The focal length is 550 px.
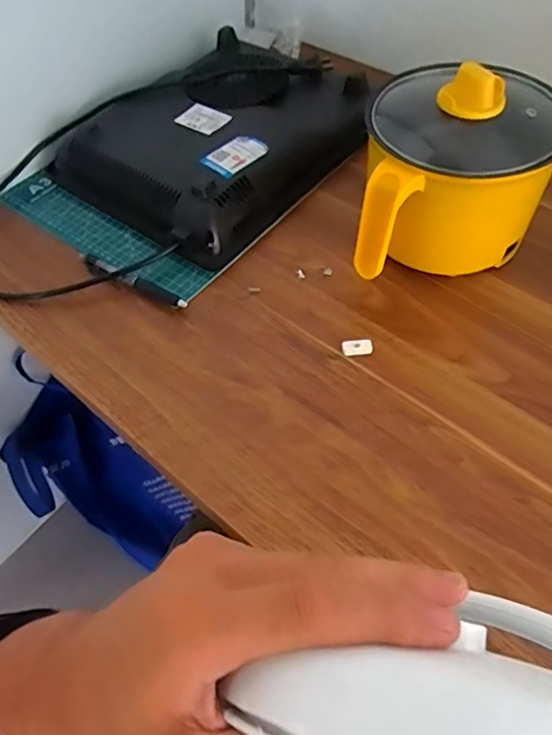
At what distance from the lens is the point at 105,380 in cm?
49.1

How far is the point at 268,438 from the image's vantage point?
0.450m

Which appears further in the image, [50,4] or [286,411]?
[50,4]

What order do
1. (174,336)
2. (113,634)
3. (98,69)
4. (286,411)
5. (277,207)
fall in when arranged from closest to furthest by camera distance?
(113,634)
(286,411)
(174,336)
(277,207)
(98,69)

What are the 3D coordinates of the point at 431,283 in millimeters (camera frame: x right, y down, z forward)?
(149, -81, 529)

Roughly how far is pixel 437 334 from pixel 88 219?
393 millimetres

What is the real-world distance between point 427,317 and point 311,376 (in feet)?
0.409

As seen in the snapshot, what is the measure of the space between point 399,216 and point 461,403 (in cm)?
16.5

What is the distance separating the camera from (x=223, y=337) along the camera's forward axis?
0.507 m

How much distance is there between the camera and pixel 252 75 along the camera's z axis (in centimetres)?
66.1

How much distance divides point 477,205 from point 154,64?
1.694ft

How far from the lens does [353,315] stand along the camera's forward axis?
1.688 feet

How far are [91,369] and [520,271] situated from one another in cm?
41.5

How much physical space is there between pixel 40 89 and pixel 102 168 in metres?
0.110

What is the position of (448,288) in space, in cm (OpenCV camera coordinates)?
(16.4, -7.6, 52.6)

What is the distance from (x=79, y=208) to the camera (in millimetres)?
621

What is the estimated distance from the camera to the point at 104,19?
0.643m

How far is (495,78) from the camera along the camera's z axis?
0.448 metres

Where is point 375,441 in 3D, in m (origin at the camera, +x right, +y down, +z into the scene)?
(0.079, 0.059, 0.440)

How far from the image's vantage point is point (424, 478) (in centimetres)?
42.0

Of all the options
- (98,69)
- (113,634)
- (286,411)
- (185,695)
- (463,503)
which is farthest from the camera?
(98,69)

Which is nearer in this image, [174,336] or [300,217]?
[174,336]

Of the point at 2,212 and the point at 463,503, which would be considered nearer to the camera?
the point at 463,503
